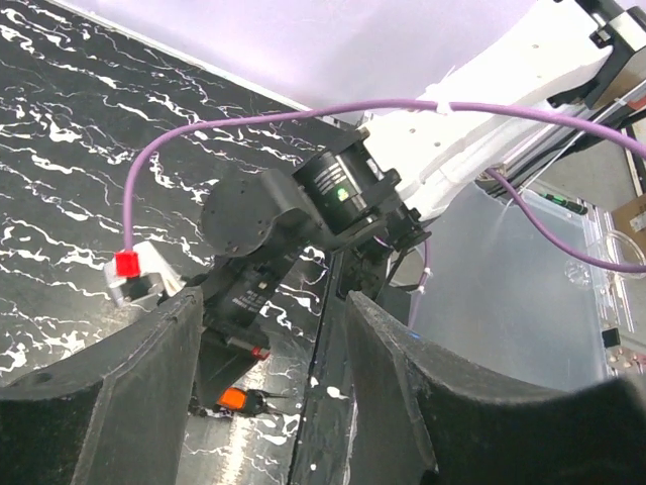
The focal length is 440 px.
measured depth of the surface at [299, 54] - 75 centimetres.
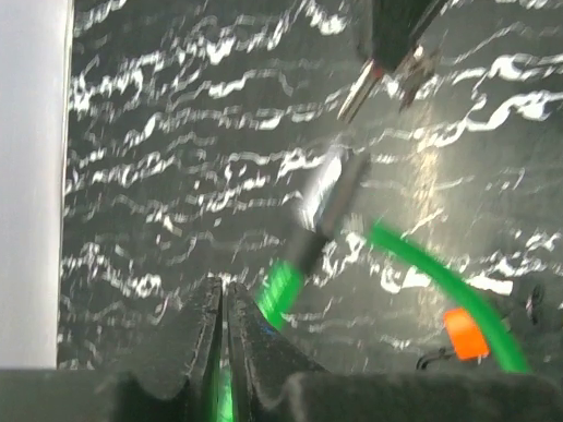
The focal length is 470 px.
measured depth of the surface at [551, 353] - 41 centimetres.
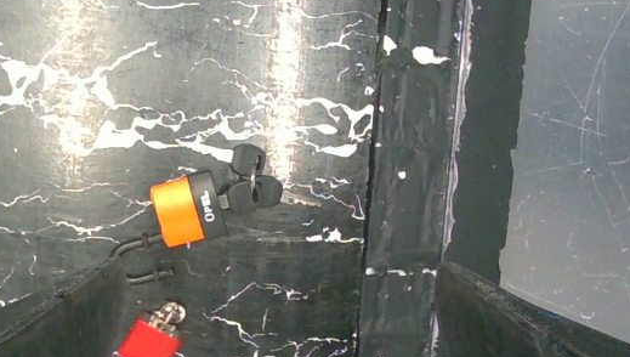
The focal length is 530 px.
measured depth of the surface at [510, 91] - 42 centimetres.
